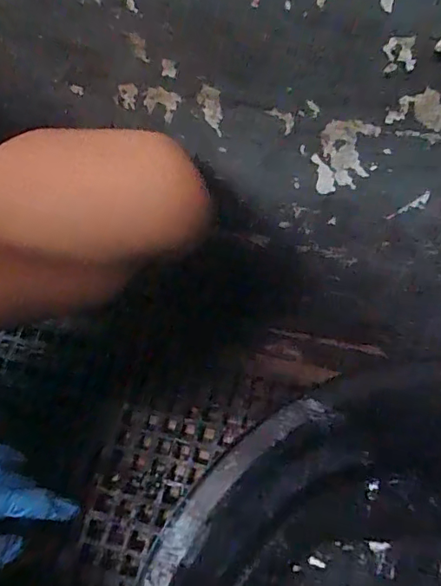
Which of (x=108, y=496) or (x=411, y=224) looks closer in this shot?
(x=411, y=224)

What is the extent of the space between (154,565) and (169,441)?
28.0cm

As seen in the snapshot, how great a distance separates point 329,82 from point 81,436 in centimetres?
53.0

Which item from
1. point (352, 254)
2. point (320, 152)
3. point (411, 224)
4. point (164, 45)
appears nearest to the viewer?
point (164, 45)

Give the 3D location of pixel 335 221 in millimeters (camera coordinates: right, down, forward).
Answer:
(107, -68, 463)

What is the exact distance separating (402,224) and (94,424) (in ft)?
1.505

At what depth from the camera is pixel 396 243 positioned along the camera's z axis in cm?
47.4

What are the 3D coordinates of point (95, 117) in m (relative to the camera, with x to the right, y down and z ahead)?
(-0.103, -0.145, 0.399)

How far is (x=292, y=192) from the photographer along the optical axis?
436 millimetres

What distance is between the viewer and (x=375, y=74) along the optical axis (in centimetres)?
30.9

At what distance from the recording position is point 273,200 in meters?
0.453

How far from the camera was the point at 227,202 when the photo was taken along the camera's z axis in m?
0.469

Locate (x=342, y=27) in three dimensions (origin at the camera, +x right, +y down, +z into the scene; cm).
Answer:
(7.3, -16.0, 28.5)

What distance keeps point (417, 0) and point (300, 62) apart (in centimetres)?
7.7

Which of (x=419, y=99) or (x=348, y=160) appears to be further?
(x=348, y=160)

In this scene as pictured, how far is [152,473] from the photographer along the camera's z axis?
0.629 m

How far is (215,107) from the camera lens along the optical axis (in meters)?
0.367

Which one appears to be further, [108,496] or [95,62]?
[108,496]

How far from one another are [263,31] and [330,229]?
0.719 feet

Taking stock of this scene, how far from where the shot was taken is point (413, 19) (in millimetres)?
272

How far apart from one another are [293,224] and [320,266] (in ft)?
0.258

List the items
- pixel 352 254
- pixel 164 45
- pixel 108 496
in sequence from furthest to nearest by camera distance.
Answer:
pixel 108 496, pixel 352 254, pixel 164 45

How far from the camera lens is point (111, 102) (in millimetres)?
384
